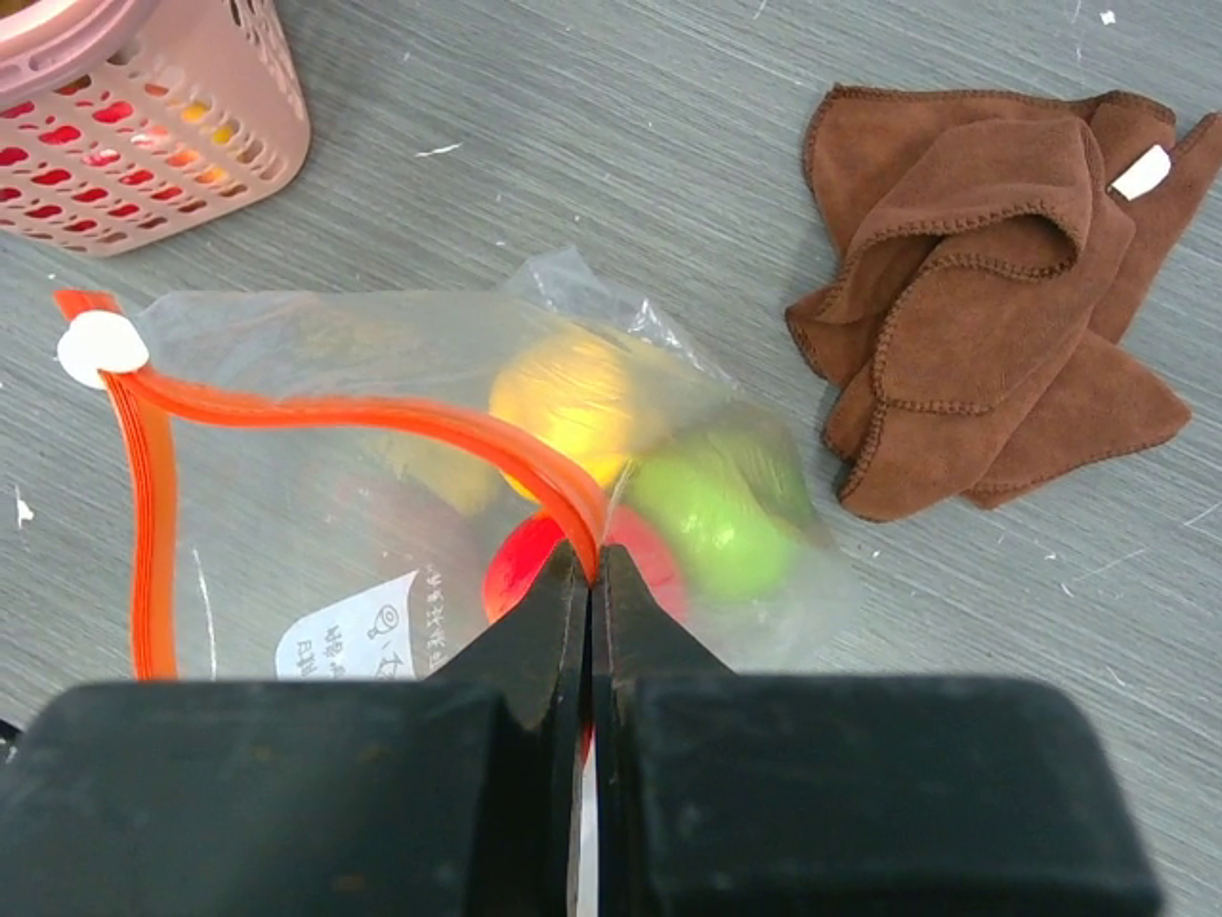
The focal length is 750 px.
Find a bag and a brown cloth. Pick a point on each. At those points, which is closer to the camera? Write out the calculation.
Bag: at (363, 469), depth ≈ 38.3 cm
Brown cloth: at (982, 268), depth ≈ 31.8 cm
Compare the depths: 31.8 < 38.3
Closer to the camera: brown cloth
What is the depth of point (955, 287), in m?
0.324
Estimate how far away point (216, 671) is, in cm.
37.9
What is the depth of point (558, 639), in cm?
9.5
